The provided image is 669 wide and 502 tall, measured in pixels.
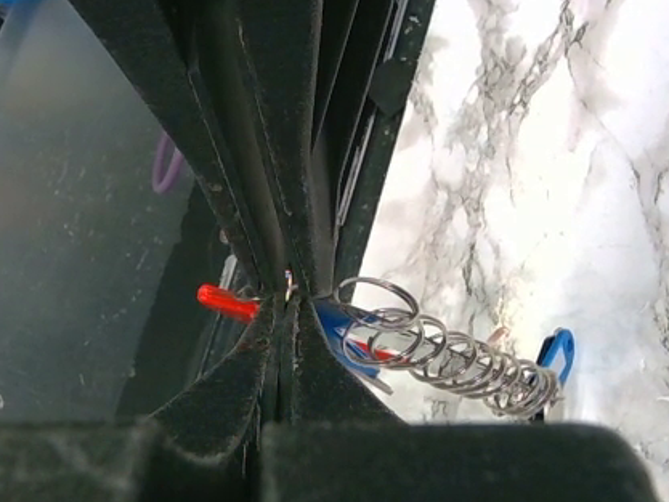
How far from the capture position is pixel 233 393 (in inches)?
3.61

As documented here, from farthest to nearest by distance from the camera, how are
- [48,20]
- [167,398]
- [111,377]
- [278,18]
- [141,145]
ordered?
[48,20] → [141,145] → [111,377] → [167,398] → [278,18]

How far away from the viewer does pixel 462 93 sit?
40.0cm

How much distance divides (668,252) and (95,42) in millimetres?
537

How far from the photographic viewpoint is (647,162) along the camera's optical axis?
0.334 metres

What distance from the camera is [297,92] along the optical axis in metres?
0.113

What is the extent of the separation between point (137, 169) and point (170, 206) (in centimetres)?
5.9

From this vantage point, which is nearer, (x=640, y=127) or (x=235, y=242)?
(x=235, y=242)

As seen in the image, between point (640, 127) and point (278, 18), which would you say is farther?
point (640, 127)

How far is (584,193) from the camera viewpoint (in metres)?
0.344

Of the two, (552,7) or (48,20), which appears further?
(48,20)

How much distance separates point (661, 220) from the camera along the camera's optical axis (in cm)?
32.1

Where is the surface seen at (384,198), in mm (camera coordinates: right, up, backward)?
(31, 34, -401)

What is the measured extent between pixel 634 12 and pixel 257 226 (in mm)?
327

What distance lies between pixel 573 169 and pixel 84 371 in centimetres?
36.6

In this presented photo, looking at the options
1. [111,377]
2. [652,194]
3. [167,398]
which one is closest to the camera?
[652,194]

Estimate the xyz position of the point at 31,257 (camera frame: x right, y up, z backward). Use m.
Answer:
(-0.265, -0.006, -0.540)

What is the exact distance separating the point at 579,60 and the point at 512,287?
0.470 ft

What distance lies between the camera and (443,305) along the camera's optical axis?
0.359 metres

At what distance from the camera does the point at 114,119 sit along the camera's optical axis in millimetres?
550

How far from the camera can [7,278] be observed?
0.546 metres

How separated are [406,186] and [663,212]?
0.472ft

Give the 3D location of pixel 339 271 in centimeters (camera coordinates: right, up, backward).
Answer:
(0.3, -1.3, -39.9)
